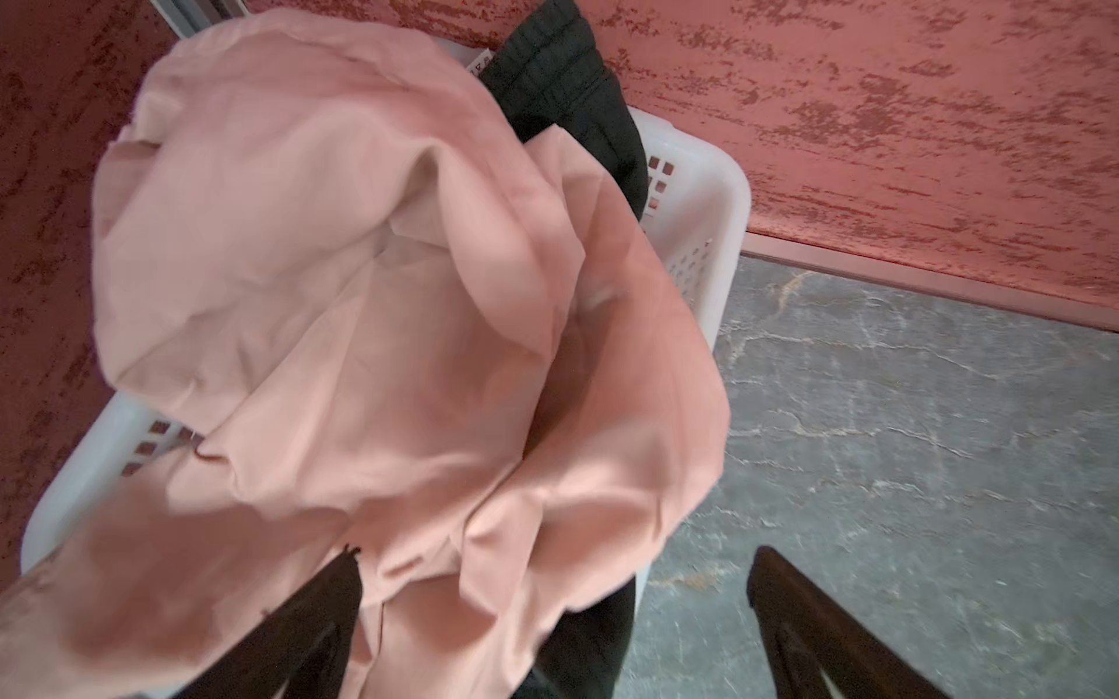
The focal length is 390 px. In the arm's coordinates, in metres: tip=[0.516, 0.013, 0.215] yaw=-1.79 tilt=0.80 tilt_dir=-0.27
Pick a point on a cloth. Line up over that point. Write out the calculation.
Cloth: at (332, 314)
Where the gripper would land: (544, 543)
Offset right in the picture ≈ -0.094 m
Offset up in the picture ≈ 0.089 m
Picture right, in the arm's axes = (cos(yaw), sin(yaw)) = (cos(-1.79), sin(-1.79)) = (-0.217, -0.976)
Picture up, in the arm's axes = (-sin(yaw), cos(yaw)) = (0.976, -0.217)
Move = offset right × picture right + offset up × picture up = -0.094 × (-0.217, -0.976) + 0.089 × (0.976, -0.217) = (0.107, 0.072) m
Target = tip + move = (0.516, 0.013) + (0.107, 0.072) = (0.623, 0.085) m
Length of the move = √(0.107² + 0.072²) = 0.129 m
Lined up already (within 0.02 m)? 0.129 ≥ 0.02, so no
